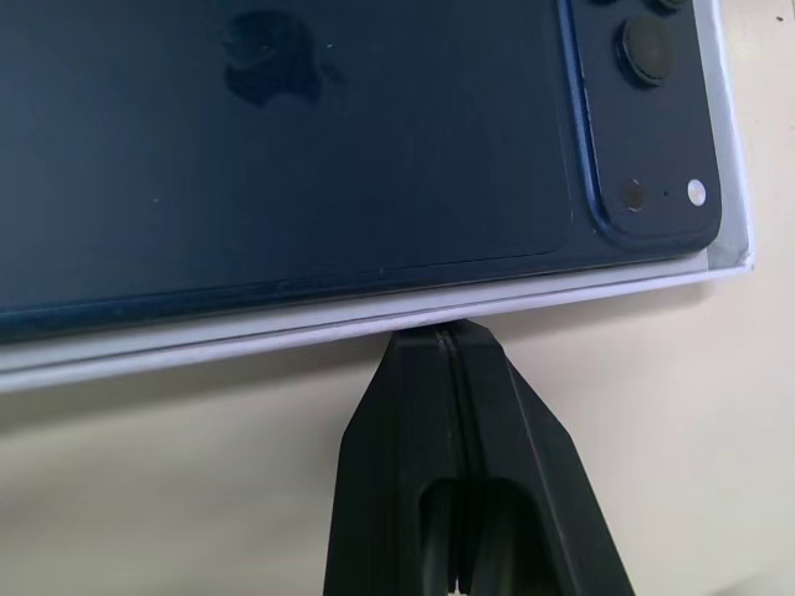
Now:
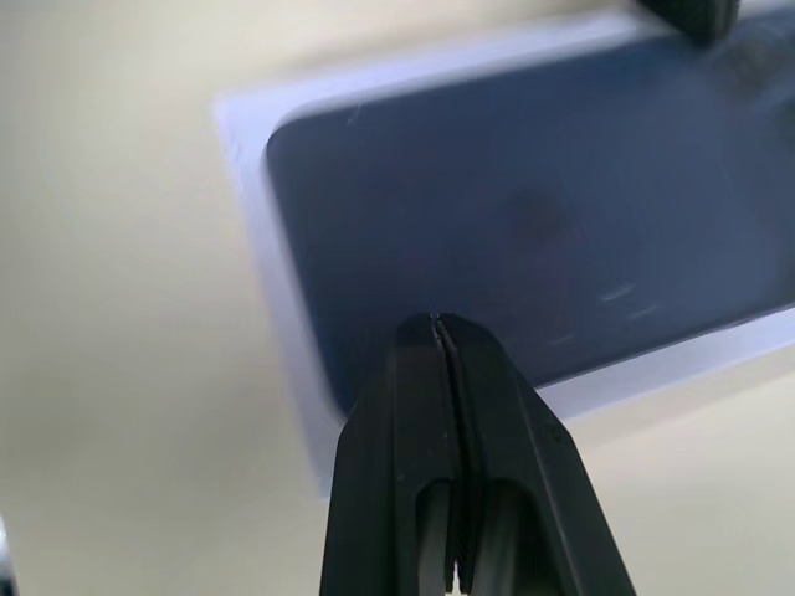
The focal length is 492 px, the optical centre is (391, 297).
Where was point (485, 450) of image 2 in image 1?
on the gripper
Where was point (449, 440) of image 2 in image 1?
on the gripper
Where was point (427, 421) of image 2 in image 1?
on the gripper
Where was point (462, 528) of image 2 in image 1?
on the gripper
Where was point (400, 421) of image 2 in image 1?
on the gripper
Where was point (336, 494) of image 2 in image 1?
on the gripper
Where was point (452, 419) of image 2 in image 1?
on the gripper
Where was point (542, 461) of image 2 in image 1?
on the gripper
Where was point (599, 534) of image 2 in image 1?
on the gripper
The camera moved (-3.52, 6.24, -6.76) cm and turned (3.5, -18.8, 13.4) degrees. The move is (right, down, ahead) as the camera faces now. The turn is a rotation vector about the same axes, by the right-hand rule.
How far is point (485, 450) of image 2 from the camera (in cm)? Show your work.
In image 1: it moves with the camera, so can't triangulate
Estimated depth ≈ 6.1 cm
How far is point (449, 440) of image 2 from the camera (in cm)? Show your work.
In image 1: it moves with the camera, so can't triangulate
Estimated depth ≈ 6.3 cm
